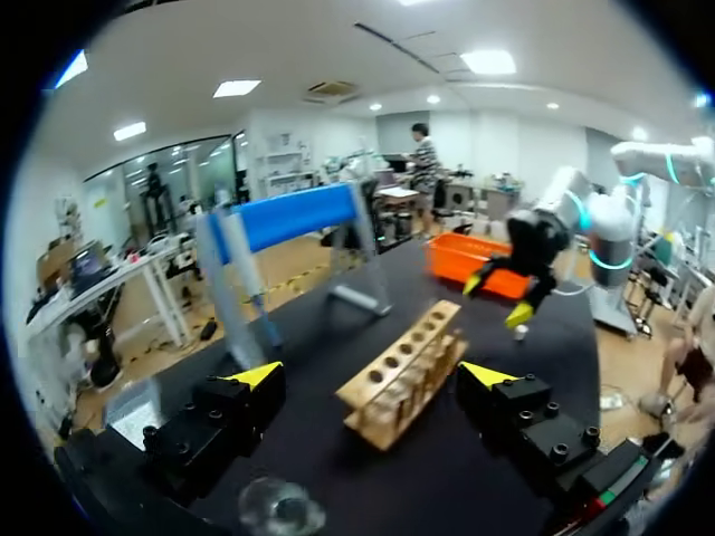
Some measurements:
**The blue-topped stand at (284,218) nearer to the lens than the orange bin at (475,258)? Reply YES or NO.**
YES

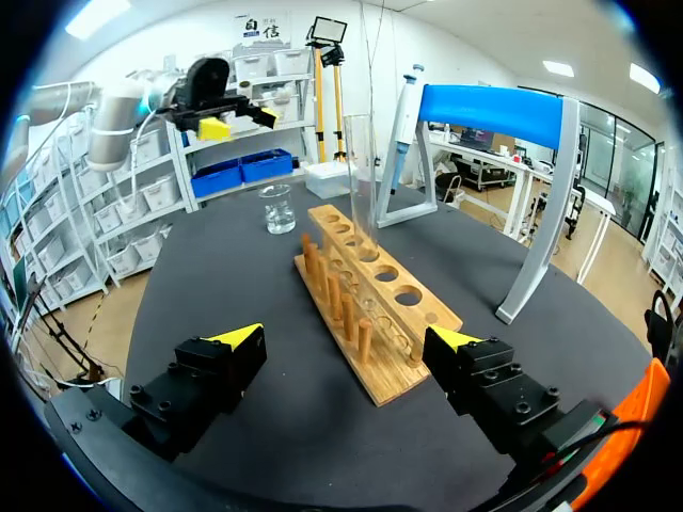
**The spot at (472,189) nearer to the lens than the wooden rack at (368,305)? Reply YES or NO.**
NO

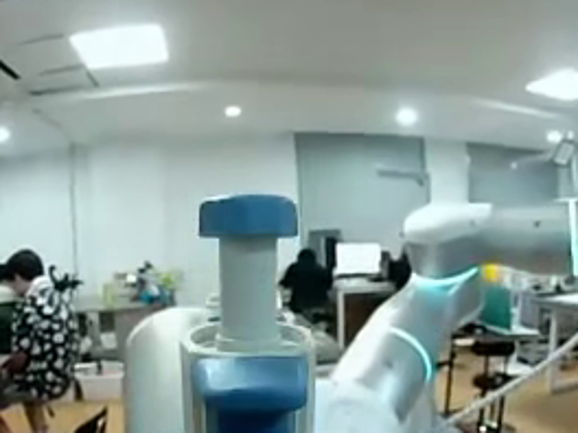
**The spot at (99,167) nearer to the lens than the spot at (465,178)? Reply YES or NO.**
YES

